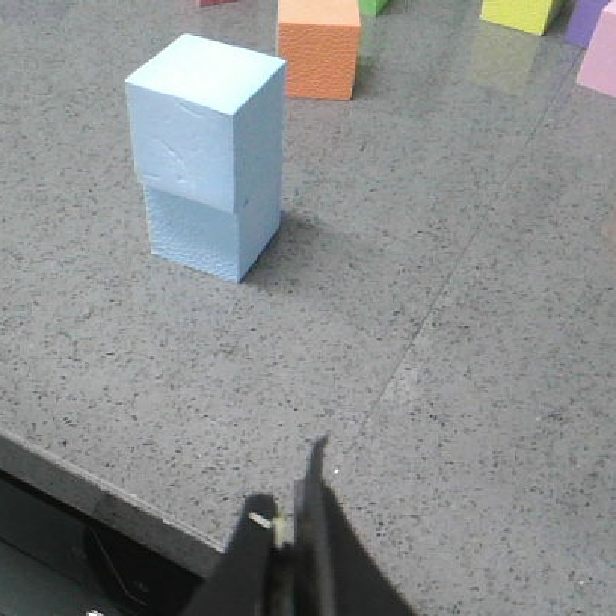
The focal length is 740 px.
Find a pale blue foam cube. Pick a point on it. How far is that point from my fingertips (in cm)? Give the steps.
Where the fingertips would meet: pixel (296, 548), depth ≈ 11.7 cm
Pale blue foam cube: pixel (207, 98), depth ≈ 35.5 cm
Forward = object depth - fingertip depth = 35.5 - 11.7 = 23.8 cm
Right of the fingertips ≈ -3.6 cm
Down from the fingertips ≈ -14.9 cm
Straight-line distance = √(forward² + right² + down²) = √(23.8² + (-3.6)² + (-14.9)²) = 28.3 cm
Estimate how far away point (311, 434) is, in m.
0.372
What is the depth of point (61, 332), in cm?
40.8
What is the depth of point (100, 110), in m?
0.558
